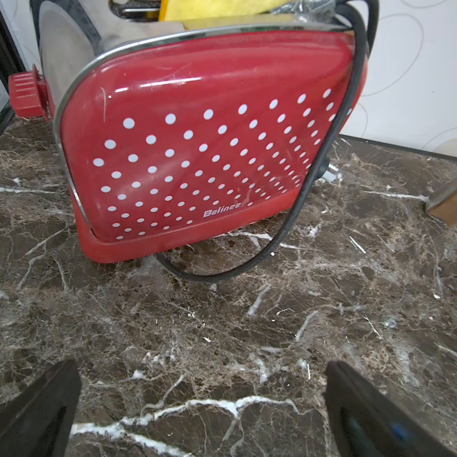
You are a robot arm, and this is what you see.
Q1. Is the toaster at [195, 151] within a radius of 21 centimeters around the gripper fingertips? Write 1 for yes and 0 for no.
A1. 1

